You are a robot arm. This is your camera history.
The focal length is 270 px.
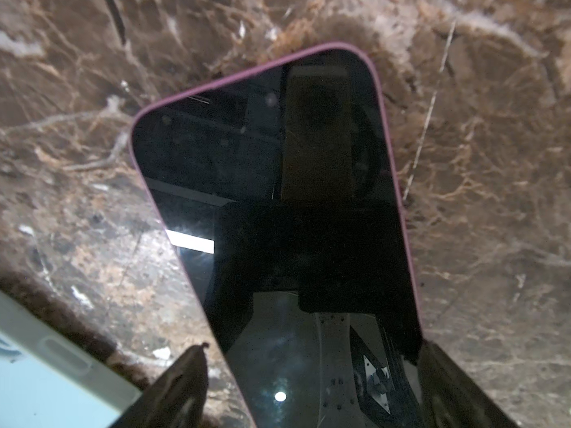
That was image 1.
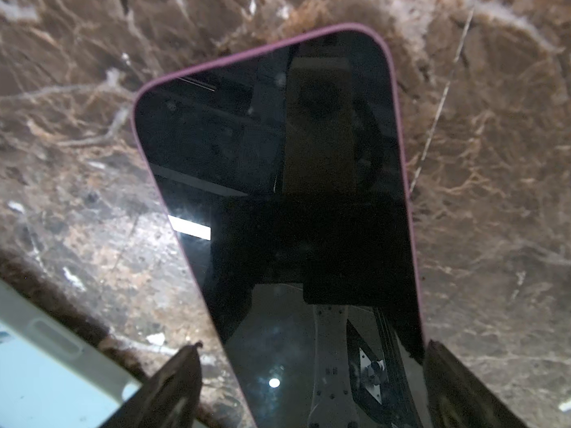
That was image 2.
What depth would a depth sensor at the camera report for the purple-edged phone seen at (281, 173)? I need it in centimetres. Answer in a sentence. I'd estimate 8.3 centimetres.
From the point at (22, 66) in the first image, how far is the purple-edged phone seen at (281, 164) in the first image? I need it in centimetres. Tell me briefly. 8.2 centimetres or so.
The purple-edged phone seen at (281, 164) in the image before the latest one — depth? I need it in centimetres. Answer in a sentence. It's roughly 8.1 centimetres from the lens.
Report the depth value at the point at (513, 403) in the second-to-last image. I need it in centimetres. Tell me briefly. Roughly 10.6 centimetres.
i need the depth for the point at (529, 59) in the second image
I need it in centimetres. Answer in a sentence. I'd estimate 6.8 centimetres.
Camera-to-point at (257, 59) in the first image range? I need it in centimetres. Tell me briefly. 7.9 centimetres, roughly.
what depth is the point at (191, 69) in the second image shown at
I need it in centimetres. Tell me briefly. Roughly 7.9 centimetres from the viewpoint.
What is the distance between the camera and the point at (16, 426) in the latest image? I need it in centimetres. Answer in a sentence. The depth is 13.6 centimetres.
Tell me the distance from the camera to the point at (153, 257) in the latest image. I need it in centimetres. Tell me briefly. Depth: 10.2 centimetres.
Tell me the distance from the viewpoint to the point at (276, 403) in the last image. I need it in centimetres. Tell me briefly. Maybe 11.8 centimetres.
